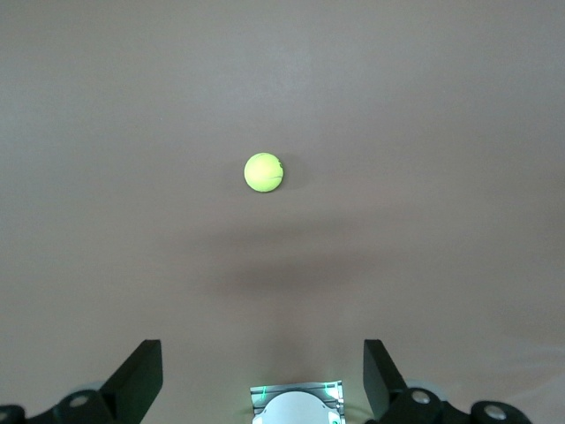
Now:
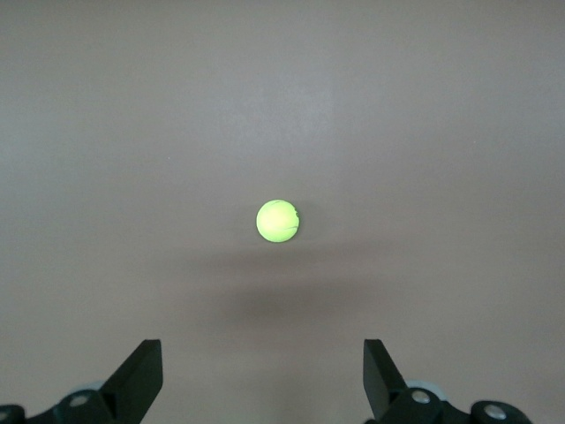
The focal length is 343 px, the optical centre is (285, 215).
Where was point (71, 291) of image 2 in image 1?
[81, 244]
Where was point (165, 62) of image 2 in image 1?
[151, 25]
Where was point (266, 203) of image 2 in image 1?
[252, 156]
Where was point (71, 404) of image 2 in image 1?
on the gripper
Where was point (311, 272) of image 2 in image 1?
[296, 219]
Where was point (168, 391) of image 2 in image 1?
[174, 330]
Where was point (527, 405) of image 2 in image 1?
[491, 329]
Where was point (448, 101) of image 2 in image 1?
[419, 53]
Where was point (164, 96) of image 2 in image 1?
[152, 59]
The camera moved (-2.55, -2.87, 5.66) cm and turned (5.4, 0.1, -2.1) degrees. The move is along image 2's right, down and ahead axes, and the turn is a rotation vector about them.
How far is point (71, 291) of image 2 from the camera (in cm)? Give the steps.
Match in image 1: (81, 244)
Lens distortion: small
Without the rotation = (81, 244) rotated by (-5.4, -0.1, 2.1) degrees = (76, 269)
Shift in y = 269 - 291 = -22 px
Pixels from centre = 269 - 215 = 54 px
Depth = (focal length * move down - pixels from centre * move ahead) / shift = (343 * (-2.87) - 54 * 5.66) / (-22) = (-984.41 - 305.64) / (-22) = -1290.05 / (-22) = 58.6 cm
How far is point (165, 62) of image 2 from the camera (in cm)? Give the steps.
Match in image 1: (151, 25)
Lens distortion: small
Without the rotation = (151, 25) rotated by (-5.4, -0.1, 2.1) degrees = (163, 61)
Shift in x = 163 - 165 = -2 px, too small to triangulate
Depth ≈ 53.3 cm
